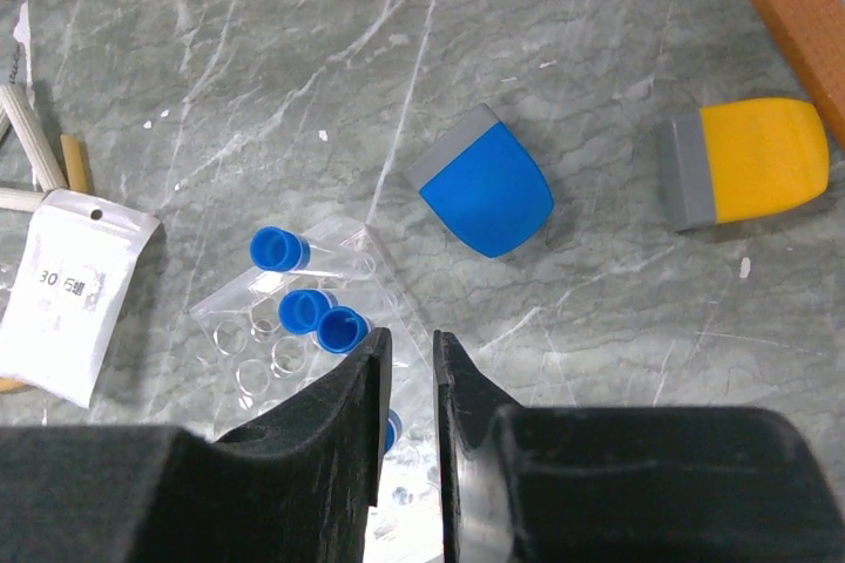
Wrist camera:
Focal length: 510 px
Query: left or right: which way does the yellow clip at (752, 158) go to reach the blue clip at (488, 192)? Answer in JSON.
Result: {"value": "left"}
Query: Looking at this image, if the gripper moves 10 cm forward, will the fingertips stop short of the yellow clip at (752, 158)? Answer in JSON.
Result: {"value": false}
